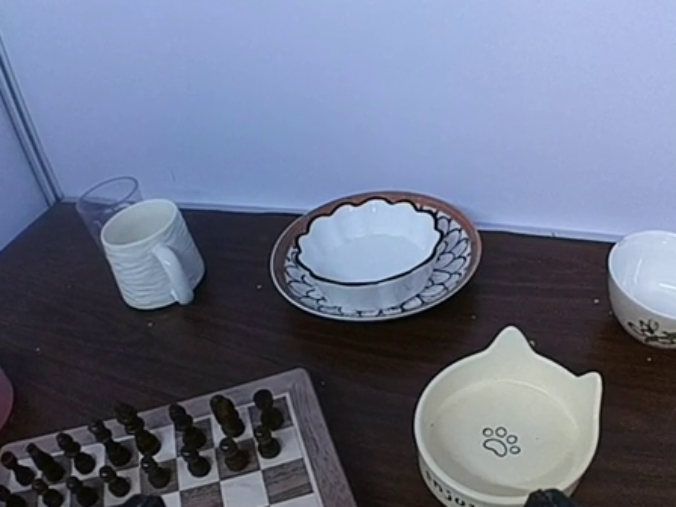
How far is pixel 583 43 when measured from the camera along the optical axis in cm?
43.0

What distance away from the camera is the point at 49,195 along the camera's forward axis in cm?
85.1

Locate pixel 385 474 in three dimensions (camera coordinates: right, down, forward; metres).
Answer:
(0.034, 0.158, 0.342)

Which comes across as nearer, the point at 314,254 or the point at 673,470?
the point at 673,470

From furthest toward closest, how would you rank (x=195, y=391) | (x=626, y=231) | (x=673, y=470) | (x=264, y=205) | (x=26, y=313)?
(x=264, y=205)
(x=26, y=313)
(x=626, y=231)
(x=195, y=391)
(x=673, y=470)

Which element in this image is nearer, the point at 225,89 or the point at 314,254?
the point at 314,254

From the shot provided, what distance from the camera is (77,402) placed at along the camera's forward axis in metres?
0.44

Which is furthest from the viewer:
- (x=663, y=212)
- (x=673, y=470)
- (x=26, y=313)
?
(x=26, y=313)

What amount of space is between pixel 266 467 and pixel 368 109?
39.1cm

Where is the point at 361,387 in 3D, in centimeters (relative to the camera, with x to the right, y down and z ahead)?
(1.9, 11.0, 41.2)

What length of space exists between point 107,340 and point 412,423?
330 millimetres

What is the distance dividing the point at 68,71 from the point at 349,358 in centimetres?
60.9

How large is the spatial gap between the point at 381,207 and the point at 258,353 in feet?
0.65

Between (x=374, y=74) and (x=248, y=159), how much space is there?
215mm

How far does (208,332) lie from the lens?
491mm

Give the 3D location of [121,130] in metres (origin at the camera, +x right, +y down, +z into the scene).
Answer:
(-0.325, -0.184, 0.708)

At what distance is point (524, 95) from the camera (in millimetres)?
484

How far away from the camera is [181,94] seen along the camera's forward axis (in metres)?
0.63

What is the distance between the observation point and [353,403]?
0.40 metres

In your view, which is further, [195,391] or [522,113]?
[522,113]

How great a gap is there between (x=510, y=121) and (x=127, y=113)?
0.52 metres

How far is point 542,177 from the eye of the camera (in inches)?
20.87

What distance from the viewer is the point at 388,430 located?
373mm
